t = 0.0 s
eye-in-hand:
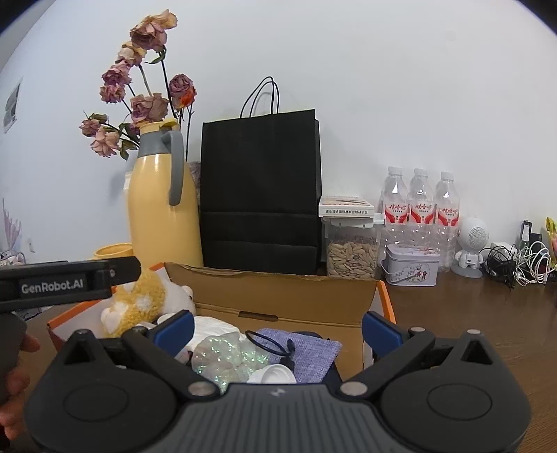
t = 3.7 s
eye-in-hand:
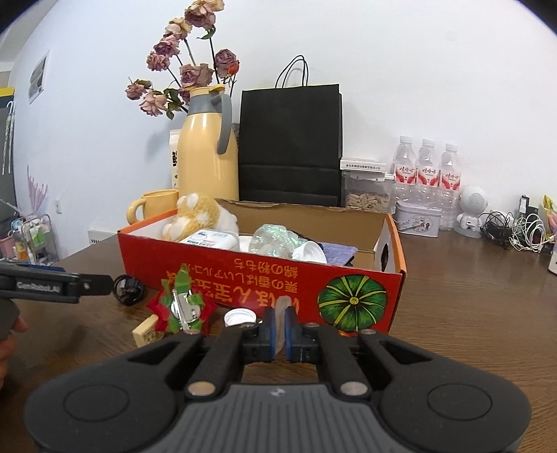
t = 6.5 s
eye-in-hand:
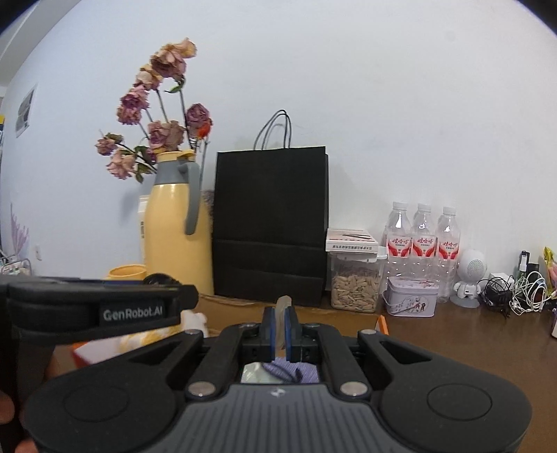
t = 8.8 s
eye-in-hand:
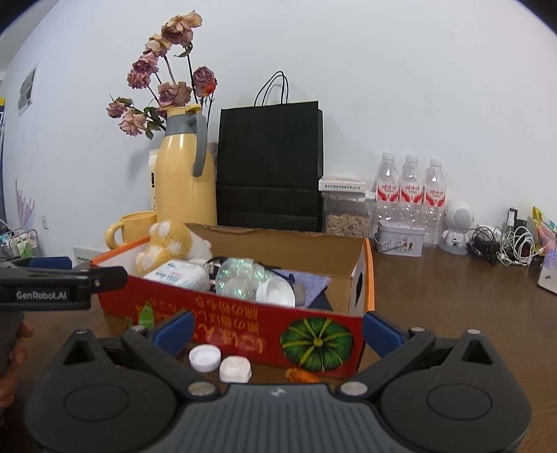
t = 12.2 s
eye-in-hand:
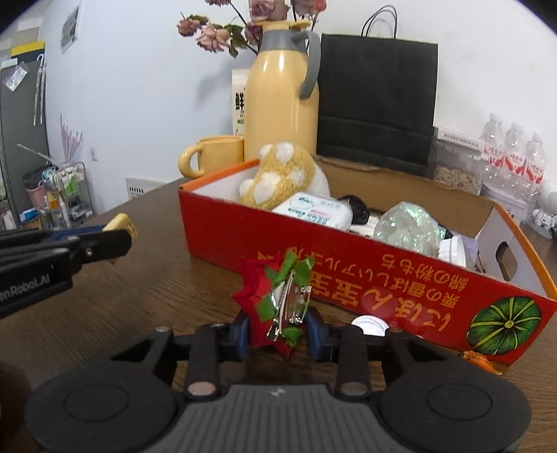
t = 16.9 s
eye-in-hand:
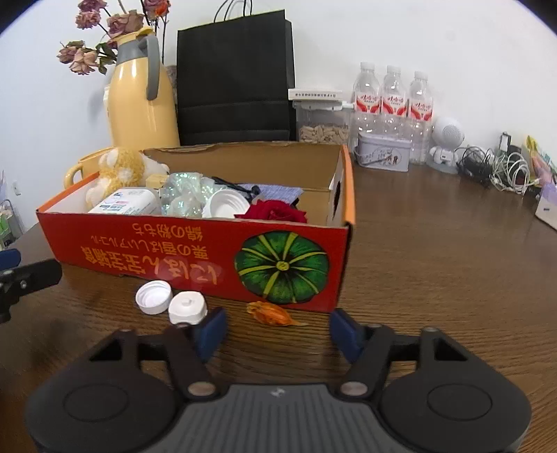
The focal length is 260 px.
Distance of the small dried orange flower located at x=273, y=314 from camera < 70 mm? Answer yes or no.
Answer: no
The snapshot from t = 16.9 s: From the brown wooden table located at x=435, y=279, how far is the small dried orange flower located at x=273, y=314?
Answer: It comes to 151 mm.
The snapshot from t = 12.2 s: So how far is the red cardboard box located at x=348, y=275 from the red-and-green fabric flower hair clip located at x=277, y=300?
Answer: Roughly 66 mm.
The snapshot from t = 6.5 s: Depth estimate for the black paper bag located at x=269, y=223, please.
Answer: About 541 mm from the camera.
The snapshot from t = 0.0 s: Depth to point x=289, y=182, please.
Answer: It's 482 mm away.
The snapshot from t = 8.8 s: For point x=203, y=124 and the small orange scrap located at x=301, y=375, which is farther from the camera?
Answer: Point x=203, y=124 is farther.
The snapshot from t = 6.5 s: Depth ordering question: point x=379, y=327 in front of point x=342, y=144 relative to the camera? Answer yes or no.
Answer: yes
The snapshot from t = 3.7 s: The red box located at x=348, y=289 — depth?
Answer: 205 mm from the camera.
